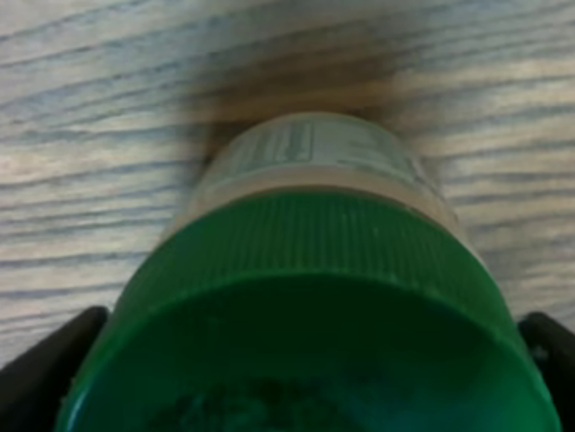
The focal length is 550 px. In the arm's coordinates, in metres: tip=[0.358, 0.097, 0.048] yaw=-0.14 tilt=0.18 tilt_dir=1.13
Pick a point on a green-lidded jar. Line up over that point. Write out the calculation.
Green-lidded jar: pixel (309, 328)
Spot straight below the gripper: (322, 214)
Gap right in the picture: about -0.004 m
Gap up in the picture: about 0.022 m (measured parallel to the ground, though from here the point appears below the landing spot)
Picture right, in the arm's axes = (cos(yaw), sin(yaw)) = (cos(-0.14), sin(-0.14)) = (0.990, -0.140)
Picture up, in the arm's axes = (-sin(yaw), cos(yaw)) = (0.140, 0.990)
Move = gap right * picture right + gap up * picture up = -0.004 * (0.990, -0.140) + 0.022 * (0.140, 0.990) = (-0.001, 0.022) m
Target = tip + move = (0.358, 0.097) + (-0.001, 0.022) = (0.357, 0.119) m
Distance to move = sqrt((-0.001)^2 + 0.022^2) = 0.022 m
Already lined up (within 0.02 m)? 0.022 >= 0.02, so no
